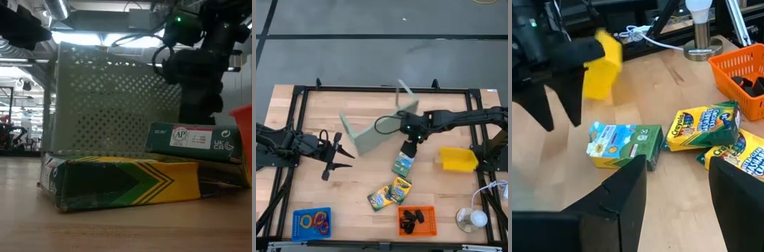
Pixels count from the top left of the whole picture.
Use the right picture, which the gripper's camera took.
**Question:** What's the depth to the boxes seen at column 626, row 143, in metres?
**Answer:** 0.358 meters.

**Question:** How far must the arm move sideways so the gripper is aligned with the boxes seen at column 626, row 143, in metres?
**Answer:** 0.052 meters to the left.

